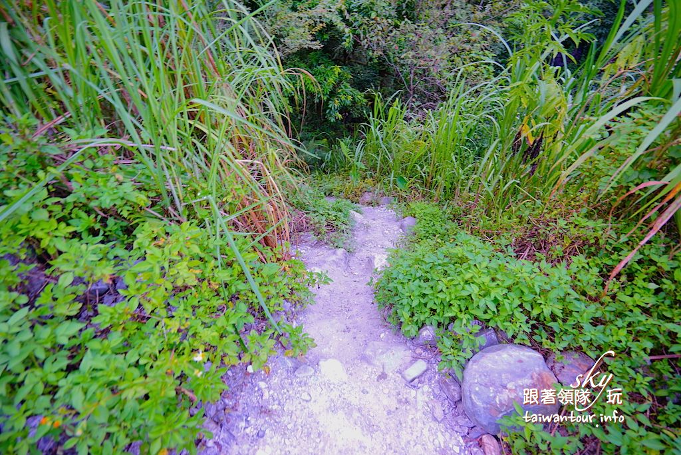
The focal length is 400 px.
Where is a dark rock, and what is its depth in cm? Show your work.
Location: (504, 384)
Opposite edges: (463, 403), (545, 364)
Span in pixels = sqrt((545 - 463)^2 + (403 - 364)^2) = 91 px
Actual span: about 41.0 cm
Distance = focal length * actual span / span in pixels = 400 * 41.0 / 91 = 180.2 cm
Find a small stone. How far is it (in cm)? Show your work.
Location: (569, 366)
Opposite edges: (549, 368), (594, 362)
Span in pixels = sqrt((594 - 549)^2 + (368 - 362)^2) = 45 px
Actual span: about 20.9 cm
Distance = focal length * actual span / span in pixels = 400 * 20.9 / 45 = 185.8 cm
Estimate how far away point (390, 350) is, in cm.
212.7
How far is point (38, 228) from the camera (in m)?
1.486
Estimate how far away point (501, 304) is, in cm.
193.8
